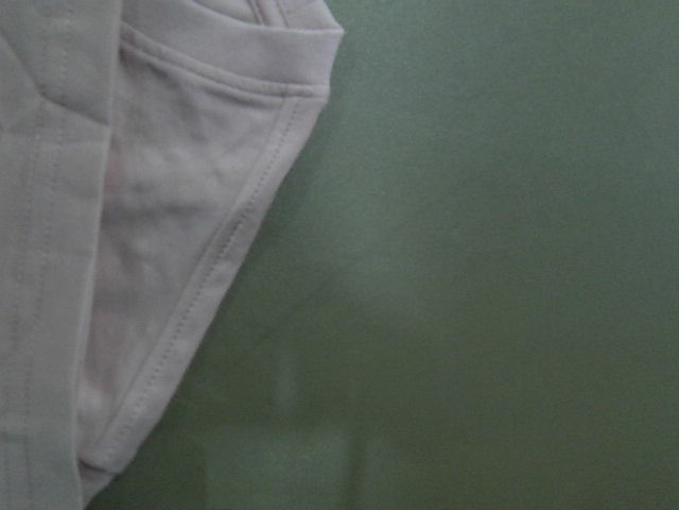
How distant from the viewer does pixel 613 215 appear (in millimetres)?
200

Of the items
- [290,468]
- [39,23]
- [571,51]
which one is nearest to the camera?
[39,23]

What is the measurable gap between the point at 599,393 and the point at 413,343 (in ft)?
0.29

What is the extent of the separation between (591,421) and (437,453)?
7.0 centimetres

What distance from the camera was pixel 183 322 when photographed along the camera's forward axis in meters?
0.15

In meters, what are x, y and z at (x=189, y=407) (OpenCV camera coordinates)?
(-0.048, 0.049, 0.156)

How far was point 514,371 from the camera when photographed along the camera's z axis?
7.47 inches

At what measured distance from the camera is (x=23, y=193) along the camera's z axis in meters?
0.14

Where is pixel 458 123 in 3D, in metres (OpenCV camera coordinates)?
(0.043, -0.047, 0.180)

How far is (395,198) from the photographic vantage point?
17.3cm

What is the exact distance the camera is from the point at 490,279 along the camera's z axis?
0.608 feet

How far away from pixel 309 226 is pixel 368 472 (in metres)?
0.09

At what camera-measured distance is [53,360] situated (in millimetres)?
142

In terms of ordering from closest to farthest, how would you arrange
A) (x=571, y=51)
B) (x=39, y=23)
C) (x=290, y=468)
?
(x=39, y=23) → (x=290, y=468) → (x=571, y=51)

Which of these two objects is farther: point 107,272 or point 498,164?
point 498,164

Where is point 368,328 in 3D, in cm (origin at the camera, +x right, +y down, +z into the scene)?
(1.0, 2.6, 17.2)

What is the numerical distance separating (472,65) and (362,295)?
94 millimetres

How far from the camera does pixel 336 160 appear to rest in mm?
167

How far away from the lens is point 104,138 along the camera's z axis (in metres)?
0.14

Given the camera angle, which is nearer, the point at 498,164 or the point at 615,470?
the point at 498,164

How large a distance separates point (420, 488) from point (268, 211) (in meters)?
0.11

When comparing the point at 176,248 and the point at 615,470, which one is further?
the point at 615,470

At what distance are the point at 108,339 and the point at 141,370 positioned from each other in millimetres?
13
